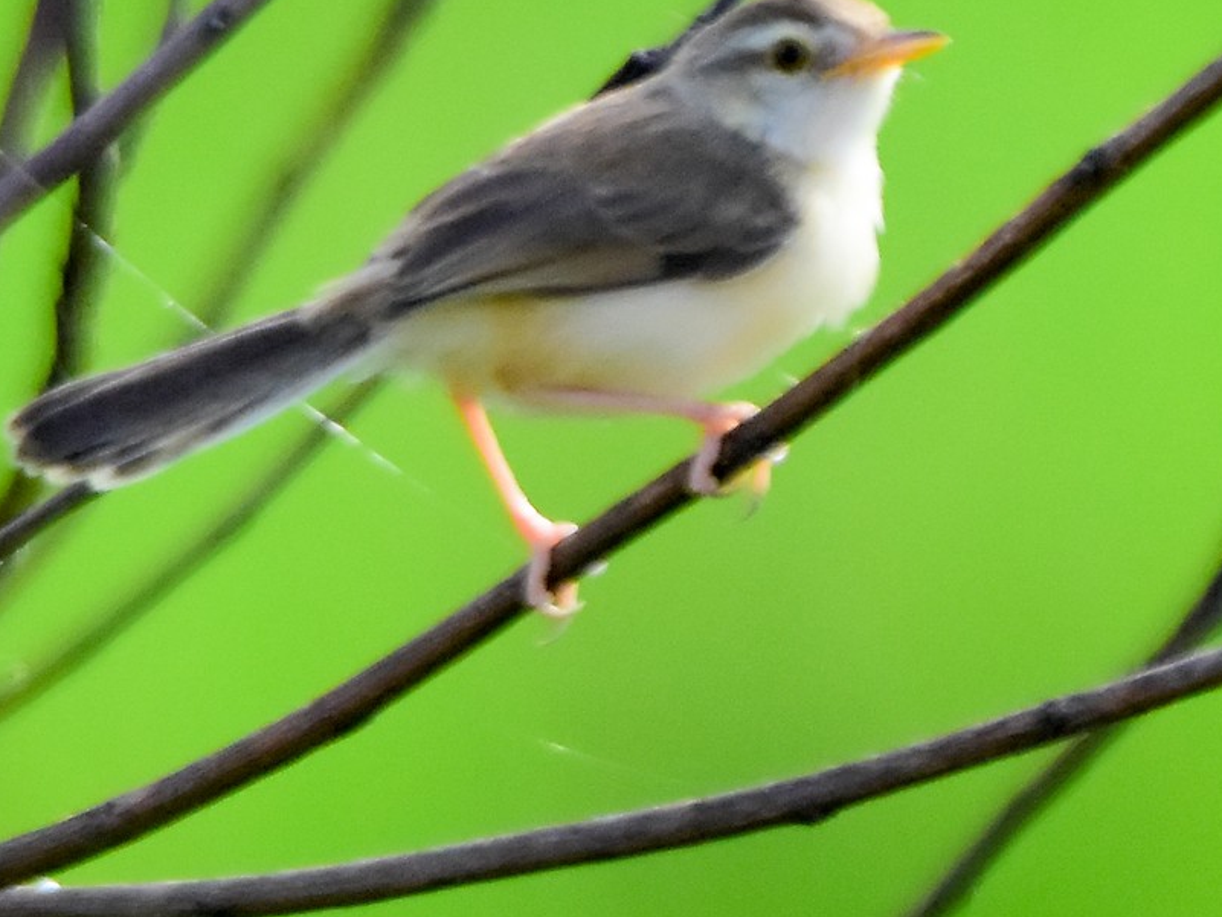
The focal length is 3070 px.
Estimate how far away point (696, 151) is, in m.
0.390
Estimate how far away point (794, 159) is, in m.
0.391
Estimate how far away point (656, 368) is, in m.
0.355
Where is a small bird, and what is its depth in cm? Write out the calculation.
Pixel: (571, 264)
Endpoints: (29, 469), (945, 37)
Size in pixels = sqrt((945 - 29)^2 + (469 - 37)^2) = 1013 px
Physical size: about 12.0 cm
Distance = focal length * physical size / size in pixels = 3070 * 12.0 / 1013 = 36.4 cm
